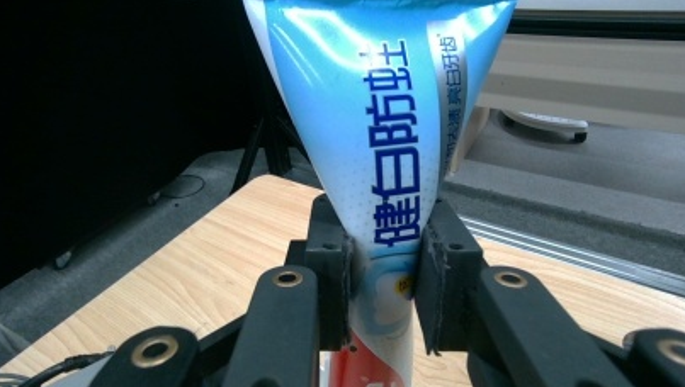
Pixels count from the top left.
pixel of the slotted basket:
slotted basket not found
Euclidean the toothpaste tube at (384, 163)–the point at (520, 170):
171 cm
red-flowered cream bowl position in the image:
can't see any red-flowered cream bowl
